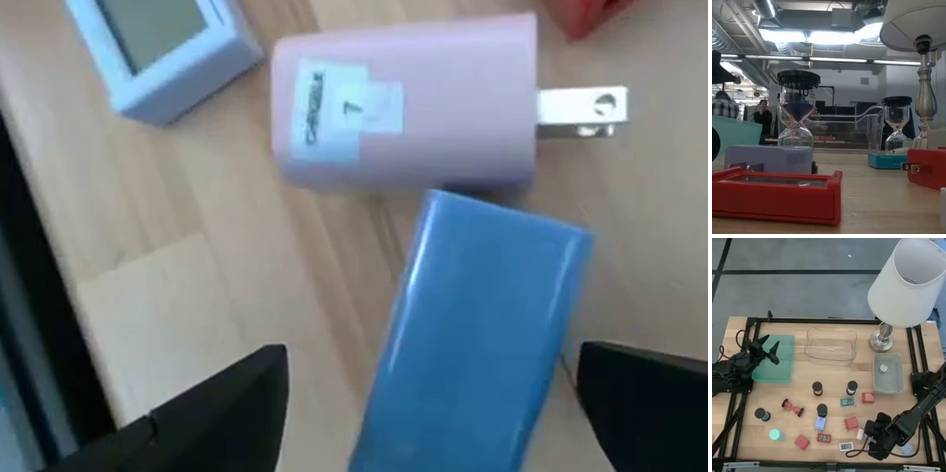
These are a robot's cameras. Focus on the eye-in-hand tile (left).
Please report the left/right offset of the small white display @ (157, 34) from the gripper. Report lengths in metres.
0.06 metres left
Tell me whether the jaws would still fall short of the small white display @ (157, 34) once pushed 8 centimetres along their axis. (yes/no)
no
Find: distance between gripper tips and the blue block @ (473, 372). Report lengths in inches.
about 1 inch
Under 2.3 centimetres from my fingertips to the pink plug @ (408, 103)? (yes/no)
no
